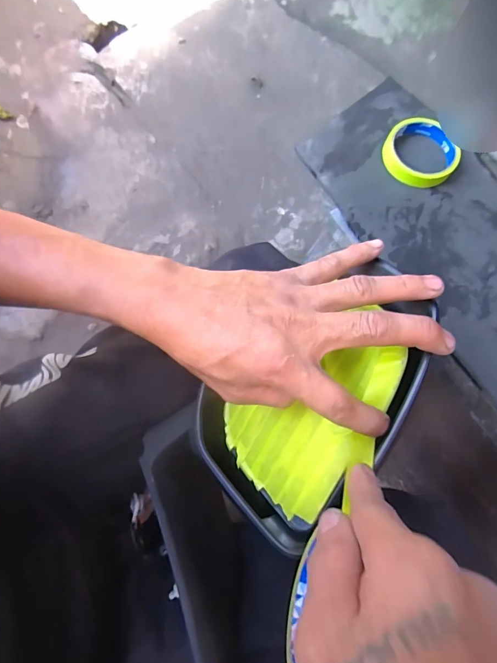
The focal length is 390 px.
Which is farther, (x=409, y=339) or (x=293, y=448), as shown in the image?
(x=293, y=448)

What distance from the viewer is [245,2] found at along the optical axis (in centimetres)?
96.8

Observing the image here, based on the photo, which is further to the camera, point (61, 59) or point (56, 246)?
point (61, 59)

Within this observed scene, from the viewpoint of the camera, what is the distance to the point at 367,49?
1028mm

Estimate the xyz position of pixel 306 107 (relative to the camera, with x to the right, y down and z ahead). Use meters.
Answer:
(0.129, -0.496, 0.865)

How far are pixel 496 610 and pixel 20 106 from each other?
1149mm

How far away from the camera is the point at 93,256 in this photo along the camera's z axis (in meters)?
0.260

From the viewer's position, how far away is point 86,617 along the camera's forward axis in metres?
0.331

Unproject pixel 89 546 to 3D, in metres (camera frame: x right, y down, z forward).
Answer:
(-0.148, 0.202, 0.360)

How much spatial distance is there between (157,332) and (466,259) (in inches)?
15.20

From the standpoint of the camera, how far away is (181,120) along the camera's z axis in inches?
35.62

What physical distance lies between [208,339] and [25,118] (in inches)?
37.26

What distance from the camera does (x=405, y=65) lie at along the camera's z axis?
1031mm

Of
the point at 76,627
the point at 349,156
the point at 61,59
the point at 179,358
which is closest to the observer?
the point at 179,358

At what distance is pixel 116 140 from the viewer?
877mm

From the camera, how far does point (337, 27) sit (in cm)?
101.7

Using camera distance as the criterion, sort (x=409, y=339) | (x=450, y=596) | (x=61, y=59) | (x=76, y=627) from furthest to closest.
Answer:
(x=61, y=59) → (x=76, y=627) → (x=409, y=339) → (x=450, y=596)

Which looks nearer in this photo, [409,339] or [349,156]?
[409,339]

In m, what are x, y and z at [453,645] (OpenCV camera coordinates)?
(0.064, 0.098, 0.119)

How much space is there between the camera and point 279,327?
22.8cm

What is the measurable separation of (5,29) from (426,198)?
132.2cm

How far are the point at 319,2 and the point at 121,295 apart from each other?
3.933 ft

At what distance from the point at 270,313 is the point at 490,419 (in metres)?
0.573
